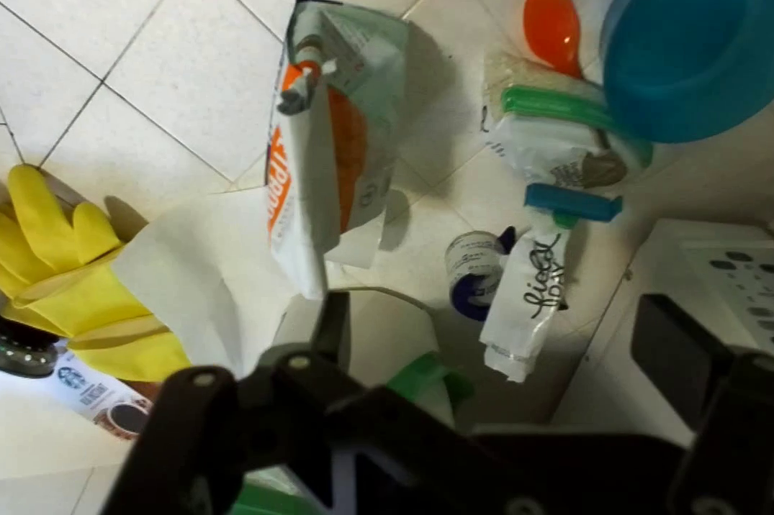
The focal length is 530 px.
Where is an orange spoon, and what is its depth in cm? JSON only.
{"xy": [556, 41], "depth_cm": 33.3}
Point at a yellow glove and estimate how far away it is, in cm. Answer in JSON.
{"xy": [45, 254], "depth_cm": 39.5}
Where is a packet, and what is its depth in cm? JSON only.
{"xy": [348, 67], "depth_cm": 27.7}
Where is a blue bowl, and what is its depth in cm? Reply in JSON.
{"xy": [704, 53], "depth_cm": 34.9}
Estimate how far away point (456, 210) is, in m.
0.423
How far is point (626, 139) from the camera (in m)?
0.332
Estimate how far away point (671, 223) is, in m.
0.401
